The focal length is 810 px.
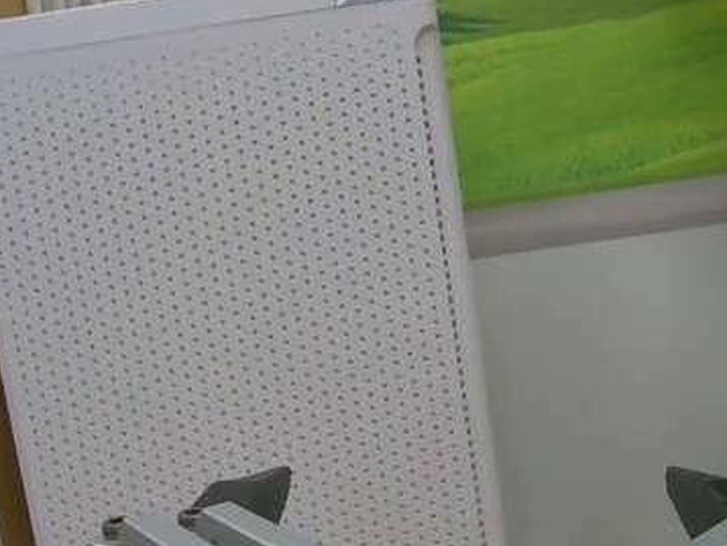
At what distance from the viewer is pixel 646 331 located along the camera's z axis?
1.37m

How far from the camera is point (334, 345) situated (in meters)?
0.91

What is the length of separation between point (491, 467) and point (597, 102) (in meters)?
0.72

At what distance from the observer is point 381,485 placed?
2.991 ft

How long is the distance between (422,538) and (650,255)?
0.71 meters

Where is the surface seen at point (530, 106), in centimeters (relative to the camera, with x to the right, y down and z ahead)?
(28.8, -28.3, 136.0)

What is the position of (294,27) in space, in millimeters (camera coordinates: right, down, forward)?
(-72, -264, 881)

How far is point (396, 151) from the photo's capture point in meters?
0.88

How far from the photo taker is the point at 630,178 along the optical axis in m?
1.35

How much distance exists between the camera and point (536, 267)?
1.38 metres

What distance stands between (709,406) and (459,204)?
0.77 metres

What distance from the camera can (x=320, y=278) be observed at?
2.955 feet

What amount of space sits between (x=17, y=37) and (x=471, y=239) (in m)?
0.75

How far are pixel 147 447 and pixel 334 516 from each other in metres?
0.23

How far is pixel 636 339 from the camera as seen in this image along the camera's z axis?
1.38m

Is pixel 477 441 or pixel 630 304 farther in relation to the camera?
pixel 630 304

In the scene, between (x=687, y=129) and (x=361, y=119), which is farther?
(x=687, y=129)

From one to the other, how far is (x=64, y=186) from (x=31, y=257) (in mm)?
90

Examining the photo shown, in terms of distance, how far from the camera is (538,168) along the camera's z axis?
1.37 meters

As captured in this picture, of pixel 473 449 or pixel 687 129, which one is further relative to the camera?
pixel 687 129

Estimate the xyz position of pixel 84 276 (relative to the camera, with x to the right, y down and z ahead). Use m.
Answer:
(-0.311, 0.004, 0.935)
